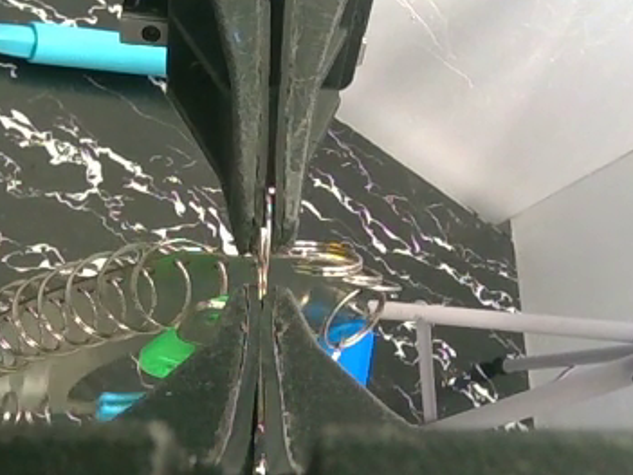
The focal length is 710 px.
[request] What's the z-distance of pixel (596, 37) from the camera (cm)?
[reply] 75.8
